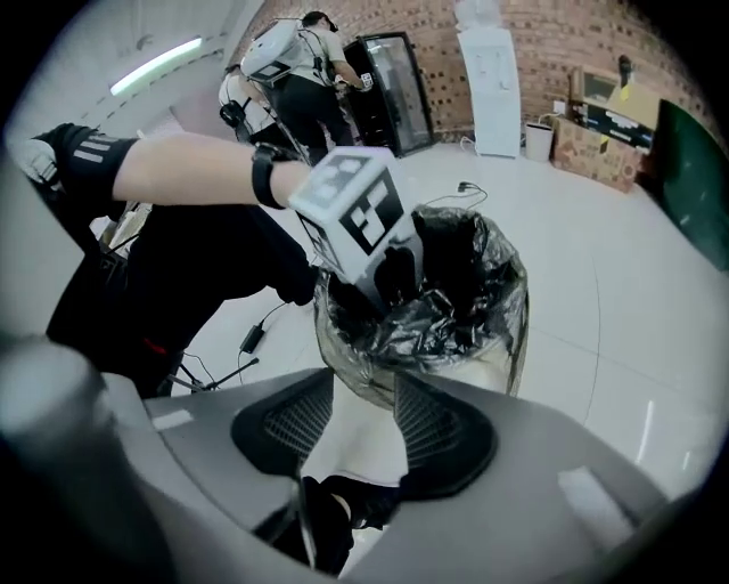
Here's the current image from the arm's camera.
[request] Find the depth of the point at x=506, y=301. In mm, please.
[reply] I'd say 141 millimeters.
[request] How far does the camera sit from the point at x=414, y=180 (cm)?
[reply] It's 95.5 centimeters away.
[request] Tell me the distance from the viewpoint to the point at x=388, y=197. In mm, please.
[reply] Estimated at 124 millimeters.
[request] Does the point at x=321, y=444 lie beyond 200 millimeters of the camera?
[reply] Yes.
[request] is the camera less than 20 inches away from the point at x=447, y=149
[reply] No.
